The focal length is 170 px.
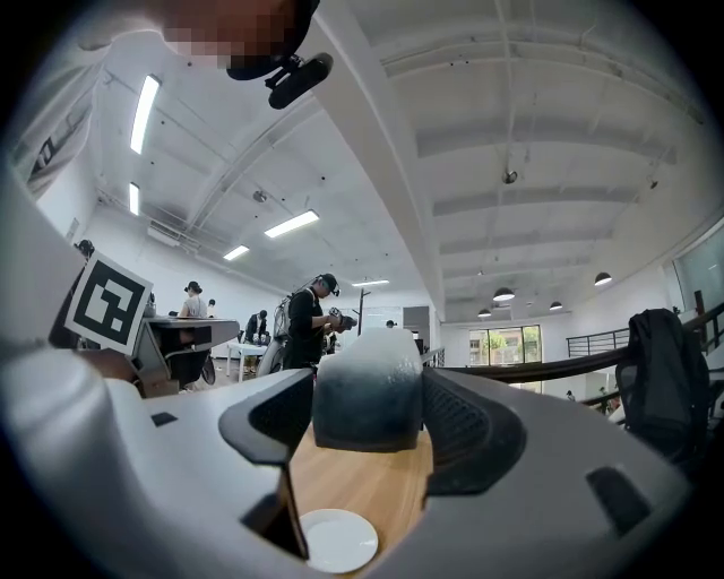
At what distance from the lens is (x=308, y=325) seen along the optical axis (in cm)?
144.5

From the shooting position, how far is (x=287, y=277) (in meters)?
6.997

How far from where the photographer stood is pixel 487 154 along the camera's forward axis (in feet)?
6.199

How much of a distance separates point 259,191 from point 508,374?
10.287 ft

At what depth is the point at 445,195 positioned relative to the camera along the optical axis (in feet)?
9.369

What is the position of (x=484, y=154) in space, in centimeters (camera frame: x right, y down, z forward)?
(182.2, -205.4, 190.3)

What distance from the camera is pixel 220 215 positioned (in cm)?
339.3

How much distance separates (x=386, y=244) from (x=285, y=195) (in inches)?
110.99

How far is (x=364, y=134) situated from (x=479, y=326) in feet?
23.536

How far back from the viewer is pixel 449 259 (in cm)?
474.7

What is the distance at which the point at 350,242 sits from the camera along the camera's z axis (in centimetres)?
469.1

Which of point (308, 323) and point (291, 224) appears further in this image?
point (291, 224)

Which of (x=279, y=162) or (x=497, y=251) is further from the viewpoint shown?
(x=497, y=251)

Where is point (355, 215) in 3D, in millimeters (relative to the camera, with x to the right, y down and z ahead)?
(-218, -1628, 3645)

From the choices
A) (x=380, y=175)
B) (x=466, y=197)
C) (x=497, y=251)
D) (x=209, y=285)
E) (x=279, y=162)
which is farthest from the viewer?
(x=209, y=285)

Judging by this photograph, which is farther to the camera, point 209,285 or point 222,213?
point 209,285

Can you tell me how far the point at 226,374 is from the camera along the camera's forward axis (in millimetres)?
3308

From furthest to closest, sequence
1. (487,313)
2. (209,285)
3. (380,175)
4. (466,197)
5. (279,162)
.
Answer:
1. (487,313)
2. (209,285)
3. (466,197)
4. (279,162)
5. (380,175)

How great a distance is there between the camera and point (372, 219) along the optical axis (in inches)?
147.96

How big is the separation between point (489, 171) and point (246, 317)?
802.1 centimetres

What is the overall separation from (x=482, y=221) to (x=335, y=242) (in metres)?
3.782

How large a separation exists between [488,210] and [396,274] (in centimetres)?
398.7

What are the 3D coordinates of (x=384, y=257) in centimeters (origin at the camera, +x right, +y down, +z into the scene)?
(58.6, -98.7, 535.8)
